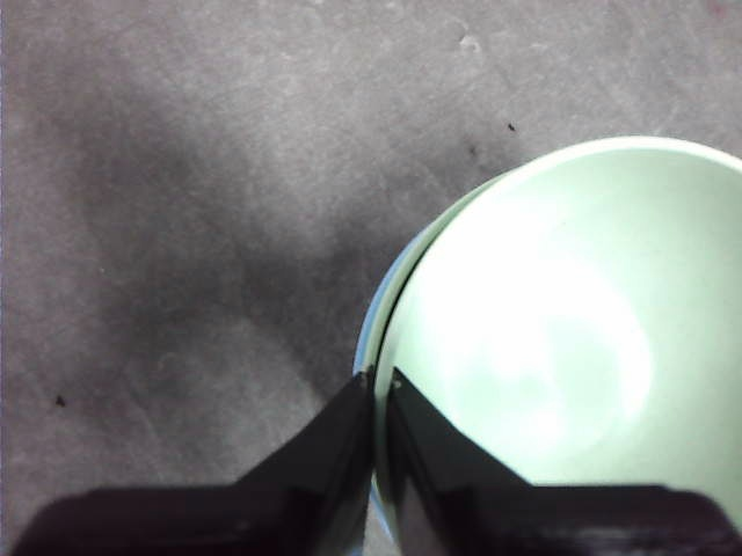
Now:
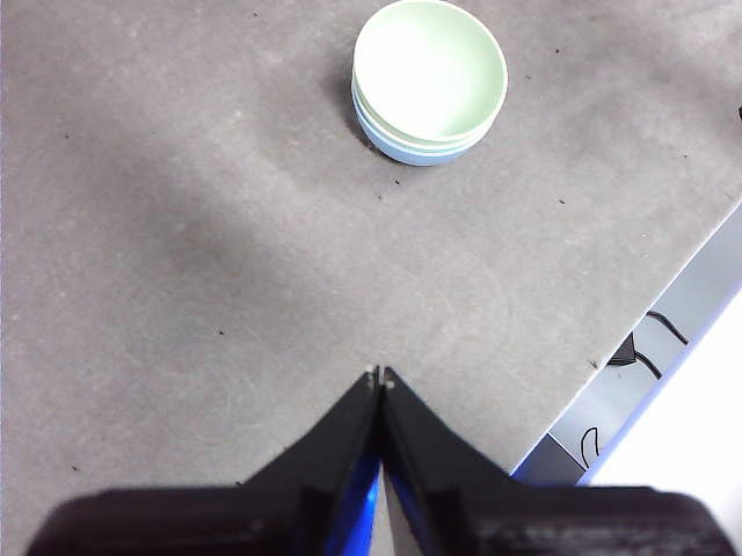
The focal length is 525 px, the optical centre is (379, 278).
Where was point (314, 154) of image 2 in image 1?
[356, 32]
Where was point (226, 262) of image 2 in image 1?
[113, 224]
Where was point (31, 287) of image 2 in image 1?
out of view
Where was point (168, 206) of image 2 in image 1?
[6, 70]
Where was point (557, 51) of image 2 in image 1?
out of view
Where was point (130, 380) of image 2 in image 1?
out of view
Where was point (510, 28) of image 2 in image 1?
out of view
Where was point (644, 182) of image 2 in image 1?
out of view
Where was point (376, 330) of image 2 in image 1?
hidden
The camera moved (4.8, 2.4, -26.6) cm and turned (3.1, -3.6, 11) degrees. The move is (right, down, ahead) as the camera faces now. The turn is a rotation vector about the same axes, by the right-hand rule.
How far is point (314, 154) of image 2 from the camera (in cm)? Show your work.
Match in image 1: (356, 32)
Lens distortion: small
Without the rotation = (356, 32) rotated by (-3.1, 3.6, -11) degrees = (346, 72)
Disparity in y = 72 - 154 = -82 px
Pixels from centre = 72 - 278 = -206 px
Depth = (focal length · move down - pixels from centre · move ahead) / disparity = (525 · 2.4 - (-206) · (-26.6)) / (-82) = (1260 - 5479.6) / (-82) = -4219.6 / (-82) = 51.5 cm
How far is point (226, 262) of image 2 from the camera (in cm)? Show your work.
Match in image 1: (113, 224)
Lens distortion: small
Without the rotation = (113, 224) rotated by (-3.1, 3.6, -11) degrees = (151, 301)
Disparity in x = 151 - 226 = -75 px
Pixels from centre = 151 - 379 = -228 px
Depth = (focal length · move right - pixels from centre · move ahead) / disparity = (525 · 4.8 - (-228) · (-26.6)) / (-75) = (2520 - 6064.8) / (-75) = -3544.8 / (-75) = 47.3 cm
